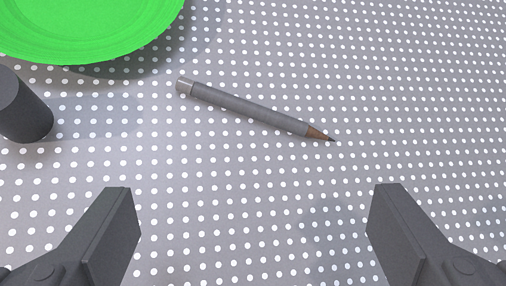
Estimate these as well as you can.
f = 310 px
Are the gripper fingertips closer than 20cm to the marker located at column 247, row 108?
Yes.

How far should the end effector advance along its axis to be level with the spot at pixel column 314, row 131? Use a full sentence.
The forward offset of the spot at pixel column 314, row 131 from the gripper's fingertips along the gripper's axis is 11.1cm.

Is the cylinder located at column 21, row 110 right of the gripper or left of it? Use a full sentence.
Relative to the end effector, the cylinder located at column 21, row 110 falls on the left.

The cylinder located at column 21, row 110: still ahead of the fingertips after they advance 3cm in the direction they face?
Yes.

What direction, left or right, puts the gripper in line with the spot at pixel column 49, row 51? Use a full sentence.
The side of the gripper that the spot at pixel column 49, row 51 is on is the left.

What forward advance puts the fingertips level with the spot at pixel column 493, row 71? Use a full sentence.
Looking down the gripper's axis, the fingertips are behind the spot at pixel column 493, row 71 by 20.0cm.

